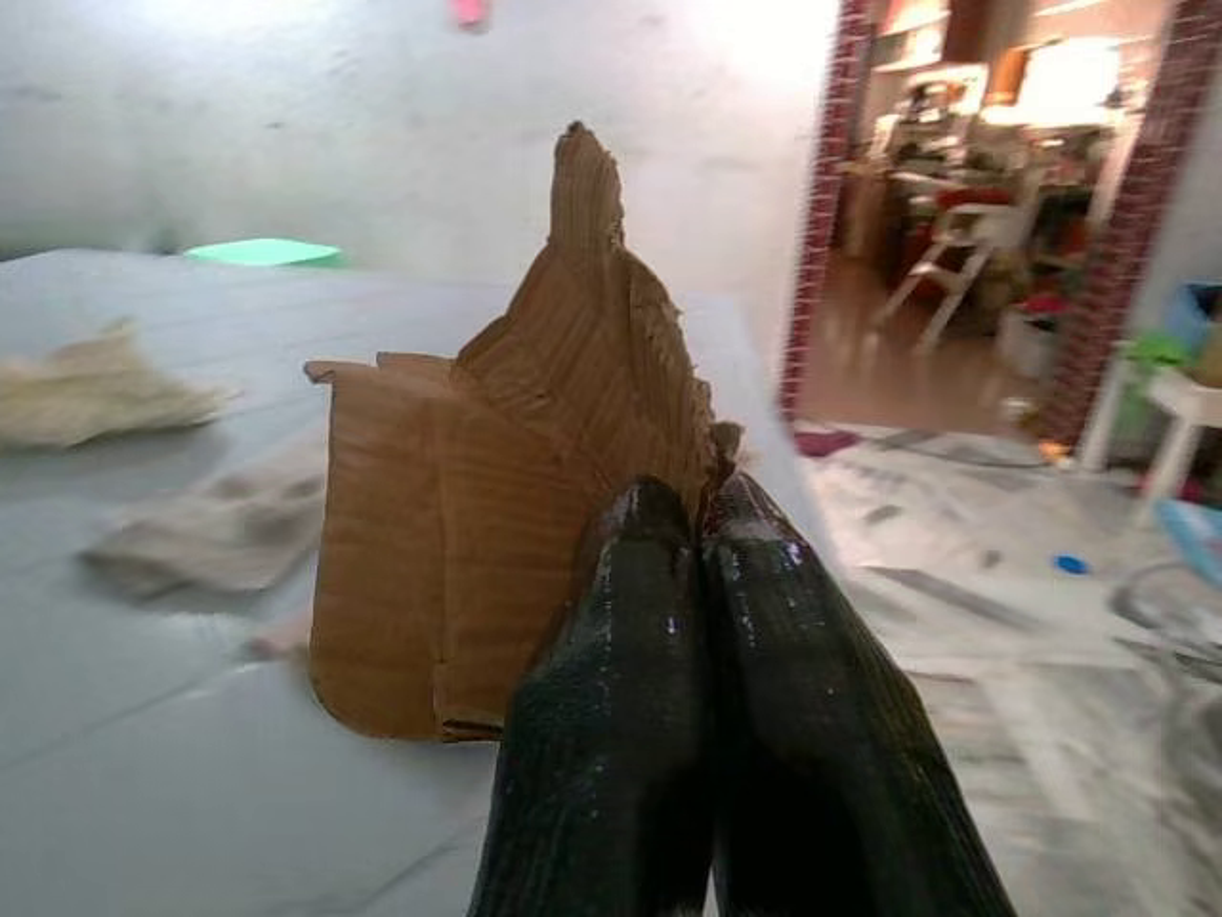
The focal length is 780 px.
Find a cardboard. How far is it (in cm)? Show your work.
Location: (478, 459)
Edge pixels: (311, 631), (671, 305)
Apparent span = sqrt((671 - 311)**2 + (631 - 305)**2) = 486 px
True span ~ 8.5 cm
Depth = focal length * true span / apparent span = 780 * 8.5 / 486 = 13.6 cm
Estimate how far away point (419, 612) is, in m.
0.13
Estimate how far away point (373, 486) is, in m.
0.14
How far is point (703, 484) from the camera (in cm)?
10.4
